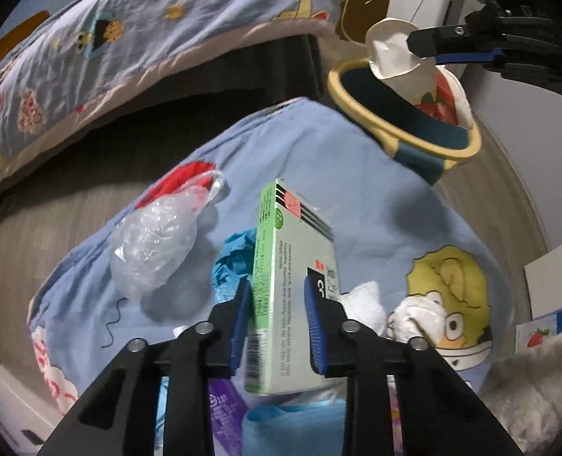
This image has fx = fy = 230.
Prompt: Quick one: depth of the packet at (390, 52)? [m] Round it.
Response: 0.10m.

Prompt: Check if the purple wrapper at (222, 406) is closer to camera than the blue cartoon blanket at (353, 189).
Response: Yes.

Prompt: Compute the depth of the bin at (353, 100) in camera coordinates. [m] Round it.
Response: 0.24m.

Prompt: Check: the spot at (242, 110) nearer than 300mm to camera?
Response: No.

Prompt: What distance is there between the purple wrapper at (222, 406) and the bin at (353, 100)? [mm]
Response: 333mm.

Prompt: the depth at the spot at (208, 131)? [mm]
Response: 584mm.

